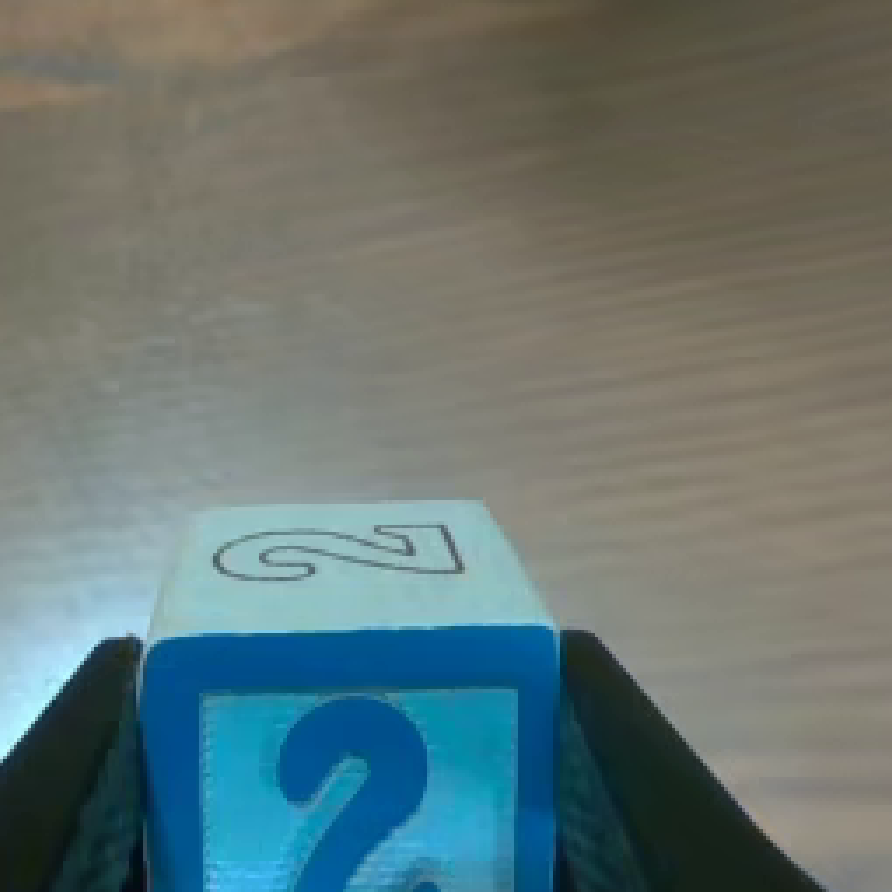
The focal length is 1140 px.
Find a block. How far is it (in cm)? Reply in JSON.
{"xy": [355, 645], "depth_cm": 7.8}
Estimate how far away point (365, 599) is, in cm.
8.3
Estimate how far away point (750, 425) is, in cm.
22.8
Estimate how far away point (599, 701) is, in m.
0.08
